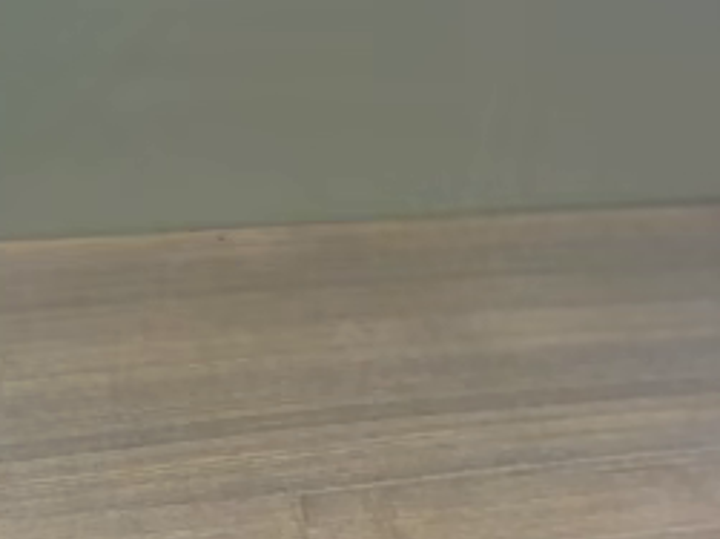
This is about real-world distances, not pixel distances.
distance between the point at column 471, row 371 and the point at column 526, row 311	78 mm
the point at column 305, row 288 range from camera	554 mm
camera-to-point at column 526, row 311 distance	549 mm
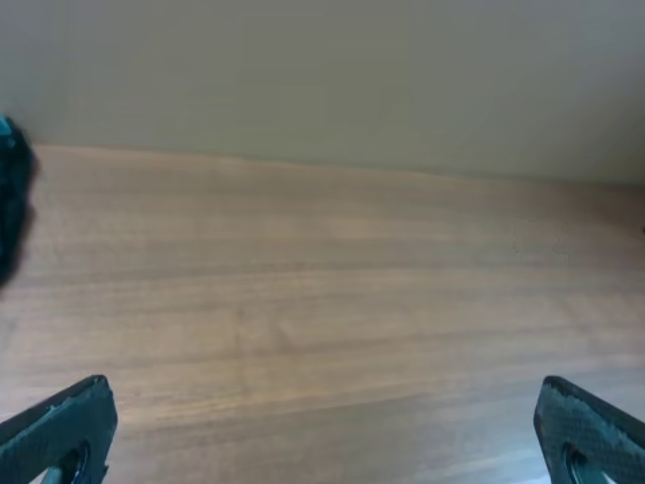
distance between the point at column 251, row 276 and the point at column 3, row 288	199 mm
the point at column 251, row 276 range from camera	419 mm
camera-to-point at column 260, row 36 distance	494 mm
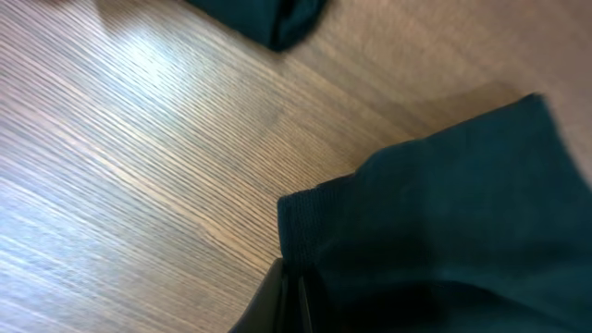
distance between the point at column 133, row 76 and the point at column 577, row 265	349 mm
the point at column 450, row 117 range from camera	217 mm
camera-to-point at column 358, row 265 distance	203 mm
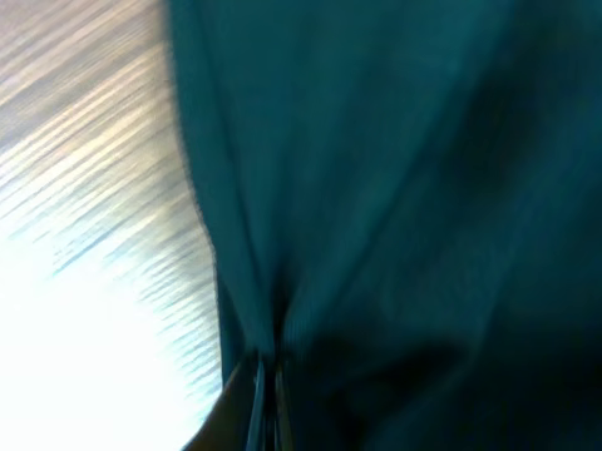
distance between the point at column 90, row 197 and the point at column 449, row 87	104 mm
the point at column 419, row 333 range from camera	105 mm
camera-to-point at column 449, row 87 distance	114 mm
